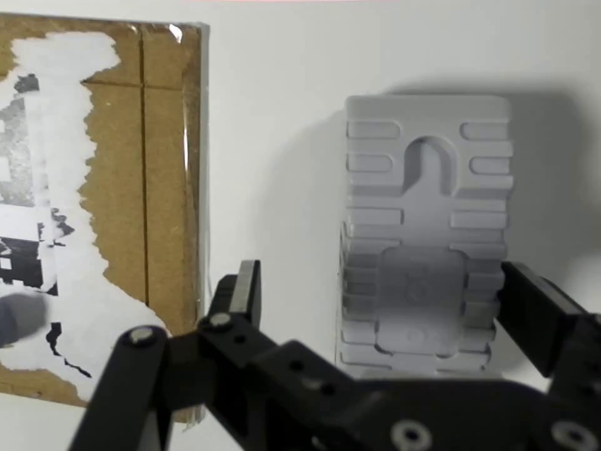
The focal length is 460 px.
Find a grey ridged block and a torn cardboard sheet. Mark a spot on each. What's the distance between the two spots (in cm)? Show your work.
Grey ridged block: pixel (429, 145), depth ≈ 14.6 cm
Torn cardboard sheet: pixel (3, 264), depth ≈ 23.8 cm
Offset across the image ≈ 20.2 cm
Depth offset = 23.8 − 14.6 = 9.2 cm
Total distance = √(offset across the image² + depth offset²) = √(20.2² + 9.2²) = 22.2 cm
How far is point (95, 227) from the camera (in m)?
0.224
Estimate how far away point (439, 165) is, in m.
0.145
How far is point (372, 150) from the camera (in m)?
0.145
